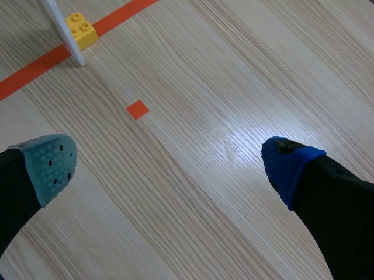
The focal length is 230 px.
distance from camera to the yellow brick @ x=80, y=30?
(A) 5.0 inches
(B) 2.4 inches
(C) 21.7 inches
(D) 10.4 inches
D
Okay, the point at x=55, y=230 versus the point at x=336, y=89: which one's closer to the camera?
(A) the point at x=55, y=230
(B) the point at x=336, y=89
A
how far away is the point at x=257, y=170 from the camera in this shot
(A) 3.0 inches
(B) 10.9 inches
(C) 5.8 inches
B
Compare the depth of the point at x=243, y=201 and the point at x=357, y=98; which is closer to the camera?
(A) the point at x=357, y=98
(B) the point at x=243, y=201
B
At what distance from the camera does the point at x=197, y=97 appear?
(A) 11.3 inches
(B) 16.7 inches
A
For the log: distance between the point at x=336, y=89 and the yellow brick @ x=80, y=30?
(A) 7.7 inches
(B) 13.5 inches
B
